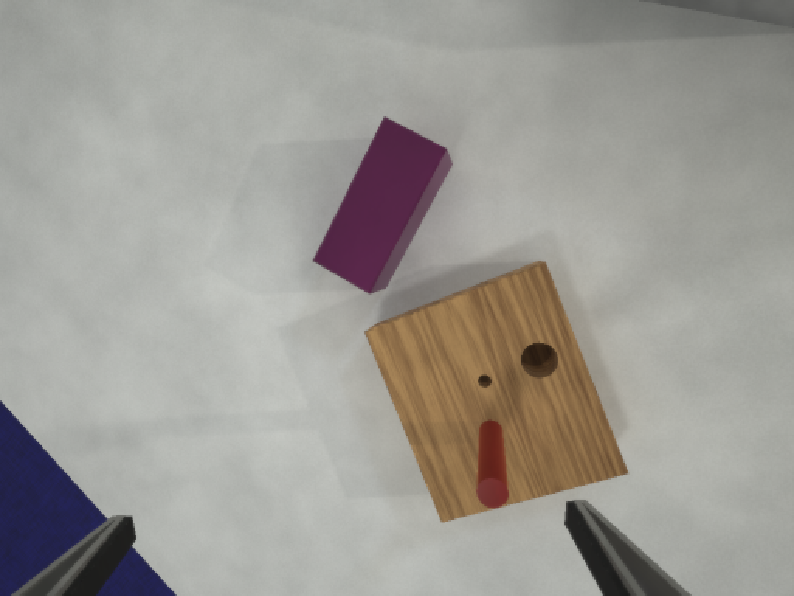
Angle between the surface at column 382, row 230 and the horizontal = 0 degrees
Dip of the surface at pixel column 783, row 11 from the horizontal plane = 90 degrees
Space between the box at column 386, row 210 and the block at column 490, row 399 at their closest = 0.5 inches
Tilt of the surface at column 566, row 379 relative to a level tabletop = 0 degrees
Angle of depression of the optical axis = 77 degrees
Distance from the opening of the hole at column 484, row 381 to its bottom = 0.3 inches
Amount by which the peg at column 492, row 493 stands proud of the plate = 1.6 inches
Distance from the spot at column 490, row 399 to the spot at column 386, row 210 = 3.0 inches
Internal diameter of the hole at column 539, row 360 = 0.5 inches
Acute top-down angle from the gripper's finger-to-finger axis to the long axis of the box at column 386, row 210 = 60 degrees
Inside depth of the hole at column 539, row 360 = 0.7 inches
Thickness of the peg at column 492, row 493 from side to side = 0.3 inches
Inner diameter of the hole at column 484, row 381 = 0.2 inches
